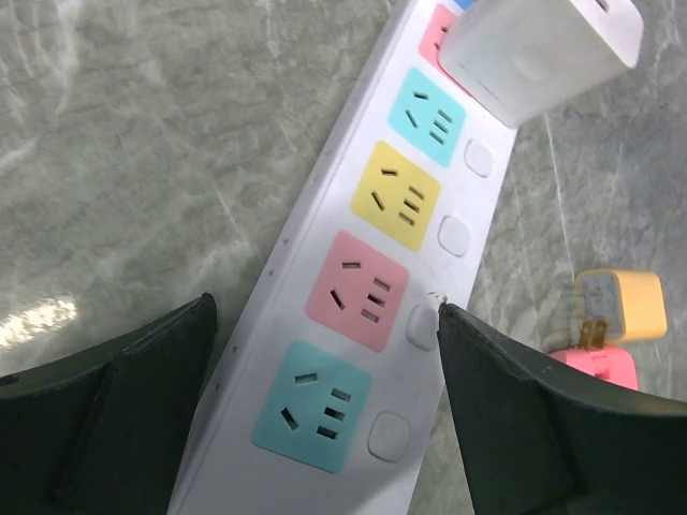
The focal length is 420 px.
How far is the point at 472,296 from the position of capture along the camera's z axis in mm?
215

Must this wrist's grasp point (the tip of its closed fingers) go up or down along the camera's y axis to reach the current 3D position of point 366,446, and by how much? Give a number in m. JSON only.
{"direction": "down", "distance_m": 0.046}

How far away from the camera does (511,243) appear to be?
0.235m

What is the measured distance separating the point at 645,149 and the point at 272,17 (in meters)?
0.300

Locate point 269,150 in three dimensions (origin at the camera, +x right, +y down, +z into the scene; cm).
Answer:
(-3.0, -4.6, 17.6)

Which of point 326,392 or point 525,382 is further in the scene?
point 326,392

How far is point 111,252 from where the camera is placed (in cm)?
14.2

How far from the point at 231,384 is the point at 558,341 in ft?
0.639

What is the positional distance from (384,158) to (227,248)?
2.78 inches

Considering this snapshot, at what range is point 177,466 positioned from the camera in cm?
11.8

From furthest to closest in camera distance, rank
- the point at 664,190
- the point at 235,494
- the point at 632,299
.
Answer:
the point at 664,190
the point at 632,299
the point at 235,494

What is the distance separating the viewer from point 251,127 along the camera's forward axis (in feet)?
0.569

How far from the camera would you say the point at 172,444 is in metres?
0.114

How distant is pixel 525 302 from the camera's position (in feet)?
0.763

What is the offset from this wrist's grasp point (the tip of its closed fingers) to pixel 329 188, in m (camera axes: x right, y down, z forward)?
(0.001, -0.044, 0.003)

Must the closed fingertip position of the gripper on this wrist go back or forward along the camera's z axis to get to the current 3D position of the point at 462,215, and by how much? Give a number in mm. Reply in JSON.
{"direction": "forward", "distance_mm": 29}

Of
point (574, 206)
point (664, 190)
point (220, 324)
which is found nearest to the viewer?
point (220, 324)

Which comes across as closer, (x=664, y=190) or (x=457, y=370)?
(x=457, y=370)

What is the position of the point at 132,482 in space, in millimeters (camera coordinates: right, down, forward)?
(-47, 50, 93)

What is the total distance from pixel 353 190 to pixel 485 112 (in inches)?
3.39

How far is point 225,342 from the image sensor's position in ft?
0.508

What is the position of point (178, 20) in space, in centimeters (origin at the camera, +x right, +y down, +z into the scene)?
(-6.5, -9.6, 16.6)

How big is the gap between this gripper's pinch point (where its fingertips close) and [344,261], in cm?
1.9

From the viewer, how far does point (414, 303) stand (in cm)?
16.0

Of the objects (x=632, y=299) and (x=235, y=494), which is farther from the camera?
(x=632, y=299)

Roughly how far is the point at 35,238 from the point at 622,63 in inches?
8.53

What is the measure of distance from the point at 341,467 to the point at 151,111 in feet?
0.472
